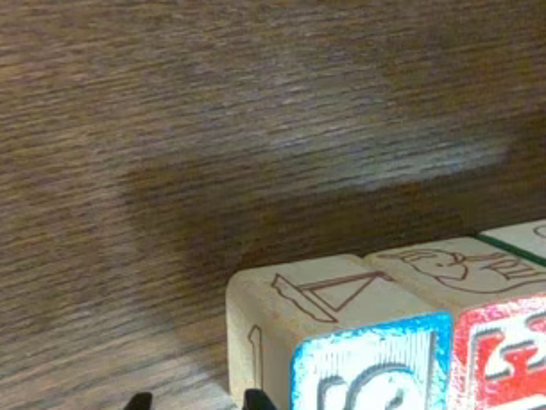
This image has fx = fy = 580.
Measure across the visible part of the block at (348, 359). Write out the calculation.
Actual size ≈ 4.1 cm
Opposite edges: (230, 359), (448, 359)
Apparent size = 448 − 230 = 218 px
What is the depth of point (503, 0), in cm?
12.1
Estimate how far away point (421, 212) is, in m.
0.129
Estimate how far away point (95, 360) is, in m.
0.114
